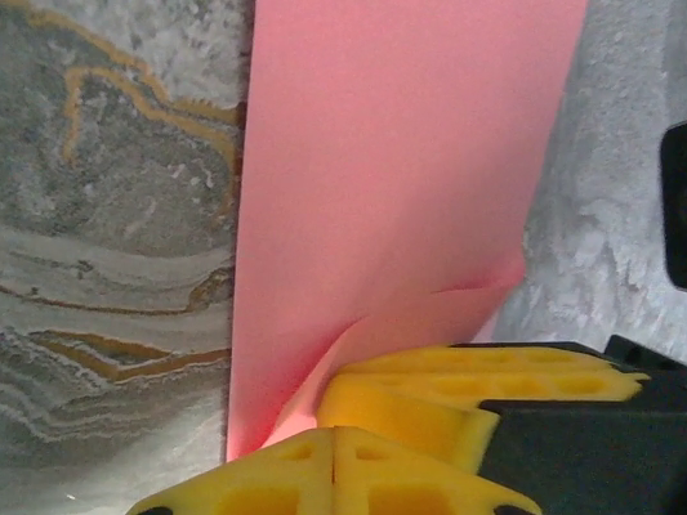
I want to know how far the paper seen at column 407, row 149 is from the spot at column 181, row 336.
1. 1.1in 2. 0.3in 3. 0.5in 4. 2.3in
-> 4
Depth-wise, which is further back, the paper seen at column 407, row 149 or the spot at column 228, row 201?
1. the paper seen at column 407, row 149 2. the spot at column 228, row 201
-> 1
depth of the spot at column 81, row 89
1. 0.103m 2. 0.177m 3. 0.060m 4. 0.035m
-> 3
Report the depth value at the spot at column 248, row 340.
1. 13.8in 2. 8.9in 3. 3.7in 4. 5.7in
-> 3
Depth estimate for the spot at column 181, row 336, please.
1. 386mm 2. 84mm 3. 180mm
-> 2
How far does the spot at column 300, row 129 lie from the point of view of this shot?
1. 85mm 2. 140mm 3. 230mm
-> 1
